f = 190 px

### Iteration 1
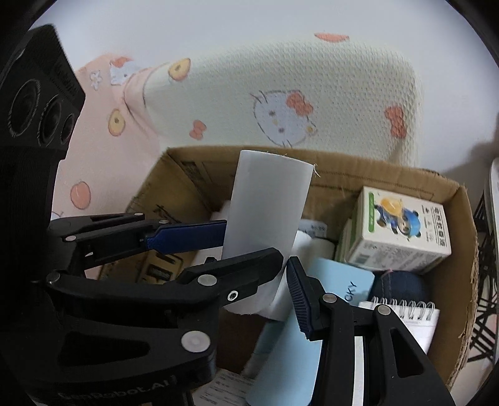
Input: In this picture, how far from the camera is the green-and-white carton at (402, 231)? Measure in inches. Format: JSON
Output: {"estimate_in": 4.2}
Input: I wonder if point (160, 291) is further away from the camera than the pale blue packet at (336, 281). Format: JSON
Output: {"estimate": false}
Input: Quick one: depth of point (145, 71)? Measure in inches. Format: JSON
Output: {"estimate_in": 10.5}

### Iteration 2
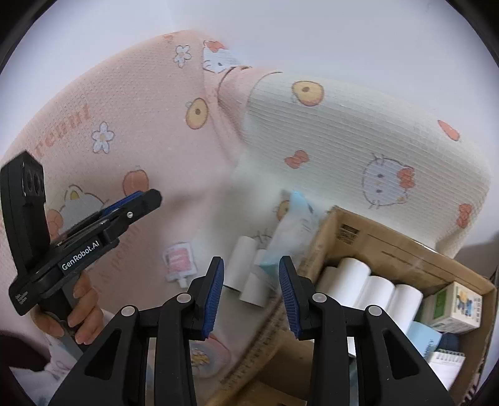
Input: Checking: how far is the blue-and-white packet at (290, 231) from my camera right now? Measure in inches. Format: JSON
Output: {"estimate_in": 12.6}

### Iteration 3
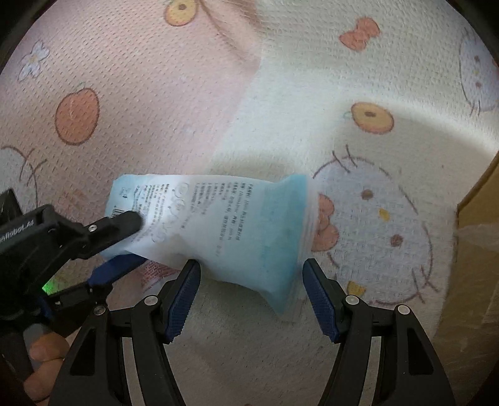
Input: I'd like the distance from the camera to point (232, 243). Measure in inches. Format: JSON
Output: {"estimate_in": 4.6}
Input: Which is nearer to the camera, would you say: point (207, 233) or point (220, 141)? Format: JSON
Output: {"estimate": "point (207, 233)"}
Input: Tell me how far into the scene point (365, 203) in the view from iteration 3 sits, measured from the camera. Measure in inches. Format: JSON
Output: {"estimate_in": 5.5}
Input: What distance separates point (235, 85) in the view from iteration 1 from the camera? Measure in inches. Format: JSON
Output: {"estimate_in": 10.7}
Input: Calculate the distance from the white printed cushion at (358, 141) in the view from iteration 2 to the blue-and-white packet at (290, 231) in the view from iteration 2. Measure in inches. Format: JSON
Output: {"estimate_in": 7.8}
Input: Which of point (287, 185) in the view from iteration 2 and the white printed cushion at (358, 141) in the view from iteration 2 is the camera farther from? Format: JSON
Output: {"estimate": "point (287, 185) in the view from iteration 2"}
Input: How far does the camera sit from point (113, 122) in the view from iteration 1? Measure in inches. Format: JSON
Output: {"estimate_in": 13.4}
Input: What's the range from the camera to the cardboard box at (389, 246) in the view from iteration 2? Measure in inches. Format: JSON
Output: {"estimate_in": 6.4}
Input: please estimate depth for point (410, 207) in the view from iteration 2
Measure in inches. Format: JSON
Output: {"estimate_in": 11.1}
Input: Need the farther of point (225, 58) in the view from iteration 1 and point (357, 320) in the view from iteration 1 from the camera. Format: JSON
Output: {"estimate": "point (225, 58) in the view from iteration 1"}
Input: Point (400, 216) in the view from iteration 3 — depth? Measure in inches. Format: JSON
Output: {"estimate_in": 4.9}
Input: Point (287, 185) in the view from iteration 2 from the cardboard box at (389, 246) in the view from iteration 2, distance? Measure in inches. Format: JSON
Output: {"estimate_in": 11.6}
